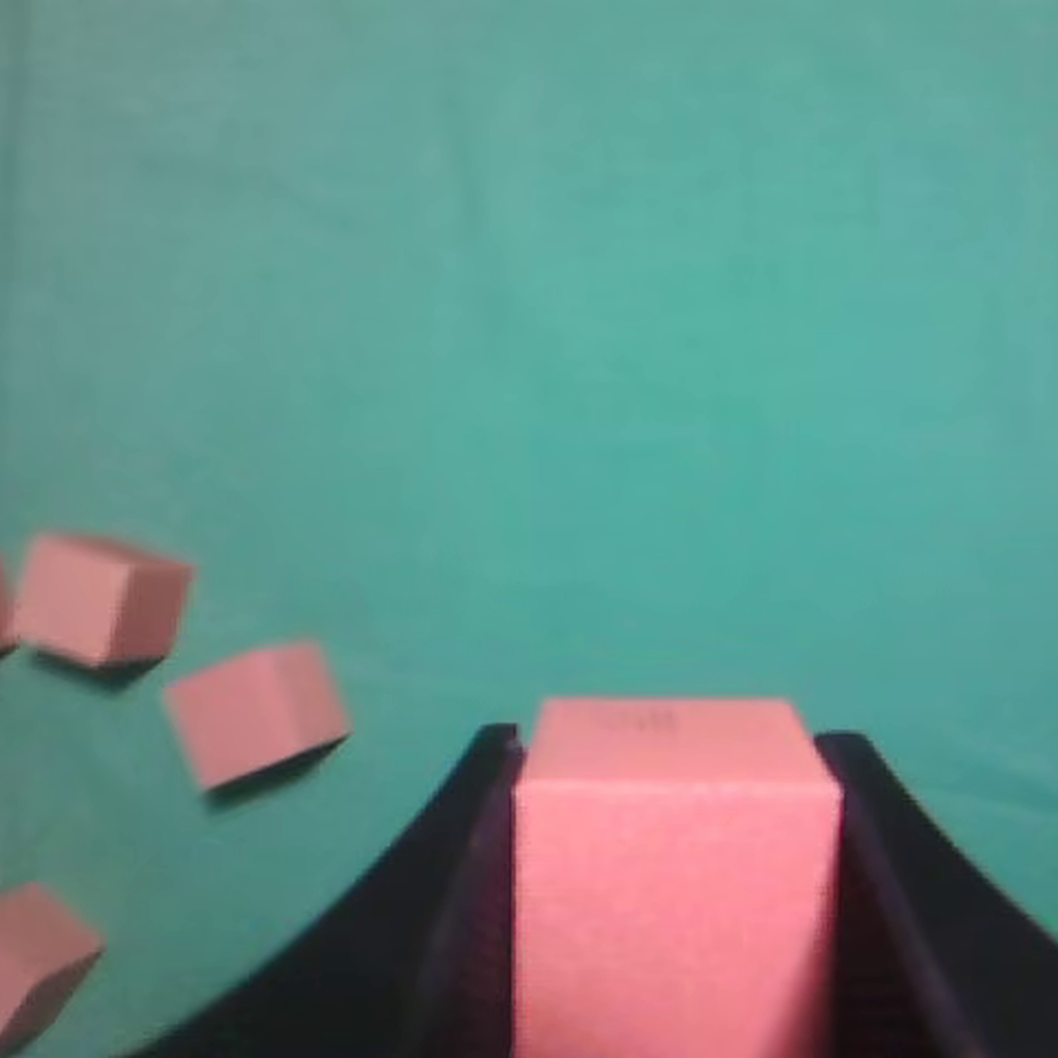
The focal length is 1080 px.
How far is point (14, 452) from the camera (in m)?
0.33
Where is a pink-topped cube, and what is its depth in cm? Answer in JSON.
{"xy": [102, 600], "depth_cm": 29.4}
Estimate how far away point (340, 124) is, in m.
0.32
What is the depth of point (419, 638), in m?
0.31
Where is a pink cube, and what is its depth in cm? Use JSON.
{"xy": [675, 821], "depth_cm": 10.0}
